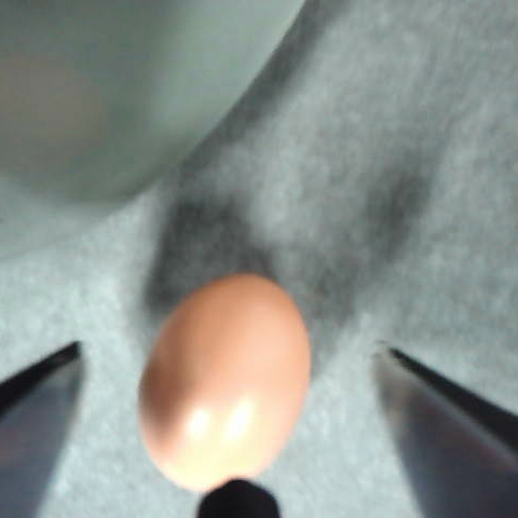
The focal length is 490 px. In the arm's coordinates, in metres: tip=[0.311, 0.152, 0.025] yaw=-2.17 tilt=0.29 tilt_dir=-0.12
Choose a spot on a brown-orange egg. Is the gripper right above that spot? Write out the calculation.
Brown-orange egg: pixel (226, 380)
Going straight down, the gripper lands at: (228, 351)
Gap right in the image ≈ 0.002 m
Gap up in the image ≈ -0.001 m
Image right, in the arm's axes = (cos(yaw), sin(yaw)) = (cos(-2.17), sin(-2.17)) = (-0.564, -0.826)
Image up, in the arm's axes = (-sin(yaw), cos(yaw)) = (0.826, -0.564)
Move = gap right × image right + gap up × image up = 0.002 × (-0.564, -0.826) + (-0.001) × (0.826, -0.564) = (-0.002, -0.001) m
Goal = tip + move = (0.311, 0.152) + (-0.002, -0.001) = (0.309, 0.151) m
Distance to move = √((-0.002)² + (-0.001)²) = 0.002 m
Lined up (within 0.02 m)? 0.002 < 0.02, so yes
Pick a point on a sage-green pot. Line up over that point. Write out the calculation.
Sage-green pot: pixel (70, 97)
Going straight down, the gripper lands at: (228, 351)
Gap right in the image ≈ -0.008 m
Gap up in the image ≈ 0.052 m
Image right, in the arm's axes = (cos(yaw), sin(yaw)) = (cos(-2.17), sin(-2.17)) = (-0.564, -0.826)
Image up, in the arm's axes = (-sin(yaw), cos(yaw)) = (0.826, -0.564)
Move = gap right × image right + gap up × image up = -0.008 × (-0.564, -0.826) + 0.052 × (0.826, -0.564) = (0.047, -0.023) m
Goal = tip + move = (0.311, 0.152) + (0.047, -0.023) = (0.358, 0.129) m
Distance to move = √(0.047² + (-0.023)²) = 0.052 m
Lined up to begin with (within 0.02 m)? 0.052 ≥ 0.02, so no
